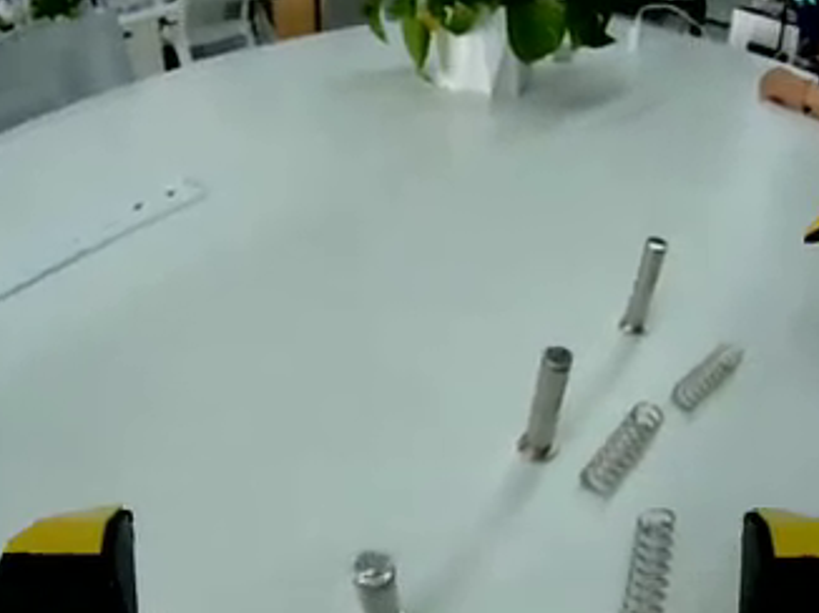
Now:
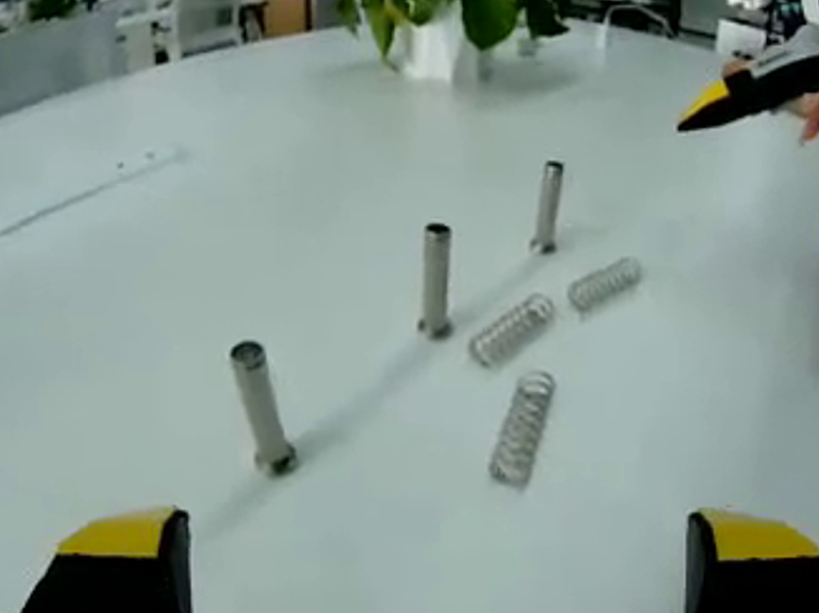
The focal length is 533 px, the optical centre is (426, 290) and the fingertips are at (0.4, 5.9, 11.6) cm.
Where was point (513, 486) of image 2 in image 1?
out of view
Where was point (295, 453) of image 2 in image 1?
out of view
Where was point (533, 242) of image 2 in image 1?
[623, 322]
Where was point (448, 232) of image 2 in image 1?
[567, 358]
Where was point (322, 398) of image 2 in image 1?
[423, 542]
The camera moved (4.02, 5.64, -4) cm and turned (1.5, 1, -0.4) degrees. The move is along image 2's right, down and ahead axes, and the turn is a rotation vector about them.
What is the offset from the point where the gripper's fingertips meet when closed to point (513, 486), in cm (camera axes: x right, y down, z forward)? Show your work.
Same point in image 1: out of view, so can't triangulate
Depth ~ 19.0 cm
Right of the camera ~ 3.3 cm
Down from the camera ~ 7.4 cm
Offset = (right, down, depth) - fingertips = (3.3, 7.4, 19.0) - (0.4, 5.9, 11.6) = (2.9, 1.5, 7.4) cm
Between the fingers? no
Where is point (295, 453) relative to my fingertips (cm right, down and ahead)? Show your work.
Same point in image 1: out of view, so can't triangulate
Depth ~ 19.8 cm
Right of the camera ~ -5.2 cm
Down from the camera ~ 6.4 cm
Offset = (right, down, depth) - fingertips = (-5.2, 6.4, 19.8) - (0.4, 5.9, 11.6) = (-5.6, 0.5, 8.2) cm
Between the fingers? no
